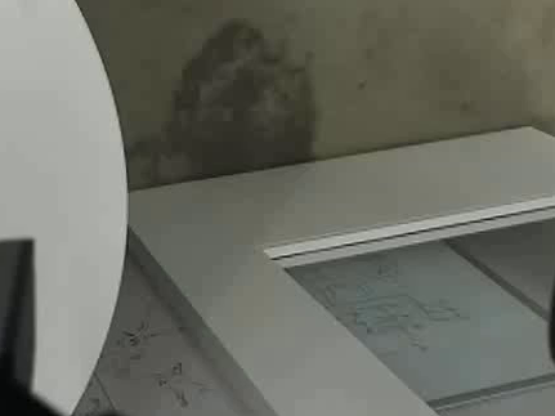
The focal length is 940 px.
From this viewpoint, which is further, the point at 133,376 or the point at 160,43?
the point at 160,43

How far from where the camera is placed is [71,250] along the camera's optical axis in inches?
35.08

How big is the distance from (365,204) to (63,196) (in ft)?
2.429

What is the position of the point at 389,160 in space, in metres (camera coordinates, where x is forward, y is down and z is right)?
(1.725, -0.085, 0.191)

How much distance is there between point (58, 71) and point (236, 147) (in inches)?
32.58

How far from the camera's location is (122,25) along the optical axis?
4.764 ft

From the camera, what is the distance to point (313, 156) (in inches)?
67.01

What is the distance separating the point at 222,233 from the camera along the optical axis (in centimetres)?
140.2

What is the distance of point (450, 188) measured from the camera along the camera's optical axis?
5.247 feet

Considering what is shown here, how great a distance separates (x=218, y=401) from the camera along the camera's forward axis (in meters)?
1.180

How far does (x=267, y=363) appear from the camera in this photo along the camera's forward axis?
1096mm

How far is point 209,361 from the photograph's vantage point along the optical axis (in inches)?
49.28

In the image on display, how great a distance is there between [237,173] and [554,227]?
508 mm

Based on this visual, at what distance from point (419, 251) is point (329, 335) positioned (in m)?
0.399

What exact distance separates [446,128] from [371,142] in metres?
0.151

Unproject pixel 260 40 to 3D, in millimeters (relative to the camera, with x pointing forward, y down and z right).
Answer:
(1571, -277, -30)

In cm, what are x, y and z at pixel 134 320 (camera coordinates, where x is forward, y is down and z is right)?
(132.9, 15.9, -20.3)

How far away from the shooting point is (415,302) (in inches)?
54.30
